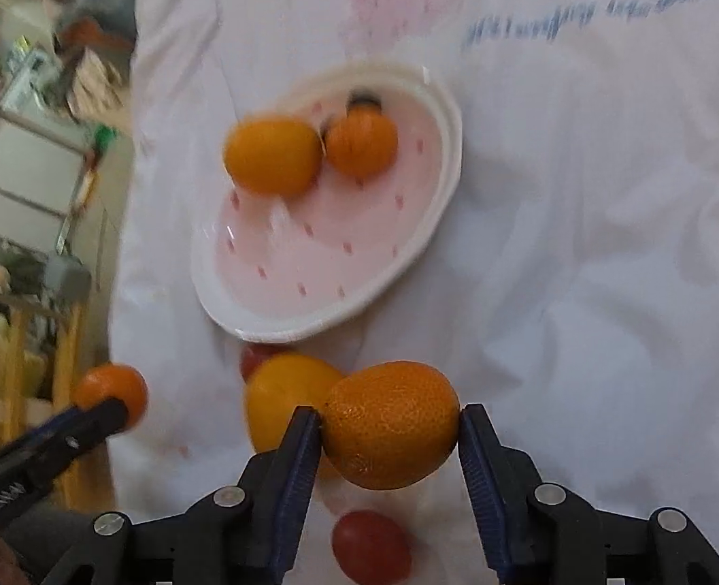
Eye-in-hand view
The z-distance from the camera to the orange @ 389,433 is 11.3 centimetres.
From the viewpoint of this photo, the surface at 193,24 is 44.9 centimetres away.
In this photo, of the surface at 239,20 and the surface at 427,297, the one closer to the camera is the surface at 427,297.
Taking depth into account, the orange @ 389,433 and the surface at 133,251 are 32.3 centimetres apart.
The surface at 133,251 lies at roughly 34.2 centimetres from the camera.
Out of the surface at 496,558 and the surface at 101,436, closest to the camera is the surface at 496,558.
The surface at 311,325 lies at roughly 20.3 centimetres from the camera.
The Euclidean distance from the surface at 239,20 to the surface at 311,325 measures 42.6 centimetres.
